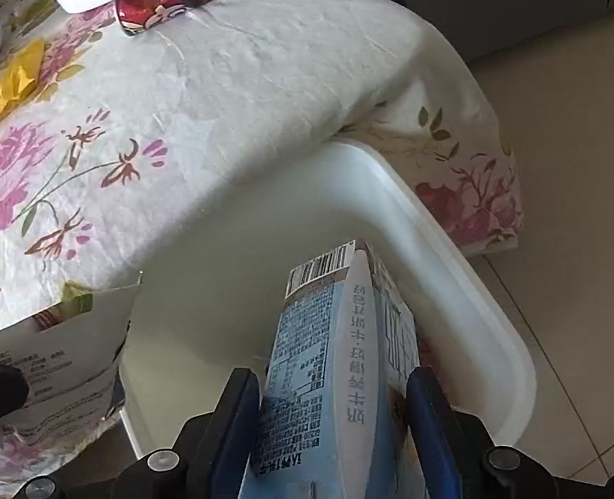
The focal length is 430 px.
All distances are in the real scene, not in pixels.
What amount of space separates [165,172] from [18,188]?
160 millimetres

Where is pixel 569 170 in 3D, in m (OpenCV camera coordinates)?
(0.343, -0.108, 0.483)

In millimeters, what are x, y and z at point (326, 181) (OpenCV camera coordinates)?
(13, -47, 295)

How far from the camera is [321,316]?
0.13 metres

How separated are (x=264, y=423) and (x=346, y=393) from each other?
0.03 metres

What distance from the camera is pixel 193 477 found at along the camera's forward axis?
0.07m

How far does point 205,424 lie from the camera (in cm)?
9.1

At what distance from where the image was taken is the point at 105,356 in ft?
0.52

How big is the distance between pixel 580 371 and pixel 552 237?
6.47 inches

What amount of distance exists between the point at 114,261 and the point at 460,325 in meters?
0.21

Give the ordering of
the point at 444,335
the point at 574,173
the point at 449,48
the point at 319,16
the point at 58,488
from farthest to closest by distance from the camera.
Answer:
the point at 574,173 > the point at 444,335 > the point at 319,16 > the point at 449,48 > the point at 58,488

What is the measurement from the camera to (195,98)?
0.855 ft

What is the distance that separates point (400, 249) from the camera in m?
0.32

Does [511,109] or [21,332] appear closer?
[21,332]

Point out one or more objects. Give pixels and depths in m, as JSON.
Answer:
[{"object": "yellow wrapper", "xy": [8, 93], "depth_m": 0.349}, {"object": "blue milk carton", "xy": [333, 379], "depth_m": 0.104}]

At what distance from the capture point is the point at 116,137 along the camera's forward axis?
0.27m

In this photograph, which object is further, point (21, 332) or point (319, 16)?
point (319, 16)

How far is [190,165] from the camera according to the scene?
0.767 ft
